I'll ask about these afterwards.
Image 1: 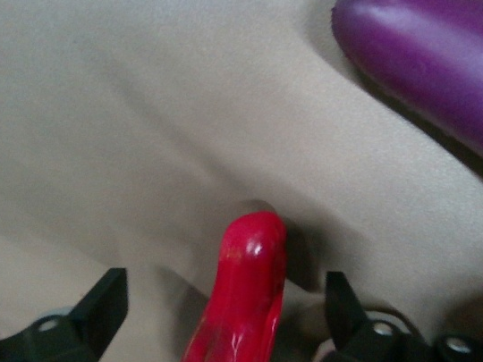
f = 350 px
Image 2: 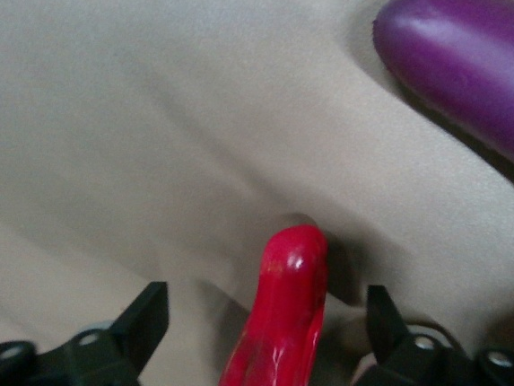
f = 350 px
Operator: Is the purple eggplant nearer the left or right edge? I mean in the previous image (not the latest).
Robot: right
